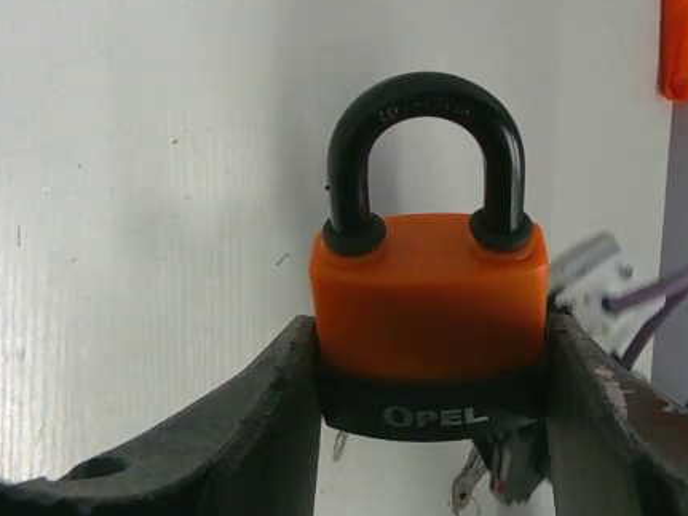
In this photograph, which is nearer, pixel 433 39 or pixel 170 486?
pixel 170 486

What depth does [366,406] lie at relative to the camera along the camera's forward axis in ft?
0.421

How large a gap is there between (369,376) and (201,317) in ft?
0.692

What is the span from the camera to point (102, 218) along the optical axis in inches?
11.46

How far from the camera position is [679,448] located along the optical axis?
0.246 ft

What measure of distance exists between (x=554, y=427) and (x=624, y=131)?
0.561m

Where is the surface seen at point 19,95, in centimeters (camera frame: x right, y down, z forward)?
(-11.4, -5.9, 26.4)

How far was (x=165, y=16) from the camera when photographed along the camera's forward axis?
0.975ft

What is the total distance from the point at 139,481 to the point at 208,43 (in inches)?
10.66

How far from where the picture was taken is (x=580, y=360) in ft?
0.360

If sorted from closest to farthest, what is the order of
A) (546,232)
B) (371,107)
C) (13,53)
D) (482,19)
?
(371,107), (13,53), (482,19), (546,232)

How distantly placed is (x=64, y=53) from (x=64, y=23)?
11 mm

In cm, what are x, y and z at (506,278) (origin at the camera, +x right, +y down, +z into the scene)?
(2.8, 0.4, 11.6)

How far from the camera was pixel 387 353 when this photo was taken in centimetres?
12.5

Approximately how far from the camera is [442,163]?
17.02 inches

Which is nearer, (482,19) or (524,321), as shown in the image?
(524,321)

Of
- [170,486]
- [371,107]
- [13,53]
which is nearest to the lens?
[170,486]

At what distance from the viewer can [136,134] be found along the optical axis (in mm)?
296

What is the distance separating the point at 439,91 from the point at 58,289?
220mm

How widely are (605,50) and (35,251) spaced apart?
0.481m

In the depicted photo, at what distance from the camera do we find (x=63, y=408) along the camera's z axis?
29.0cm

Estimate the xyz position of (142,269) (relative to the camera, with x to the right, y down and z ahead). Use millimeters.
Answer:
(-83, 4, 305)

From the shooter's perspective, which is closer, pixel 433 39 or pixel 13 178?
pixel 13 178
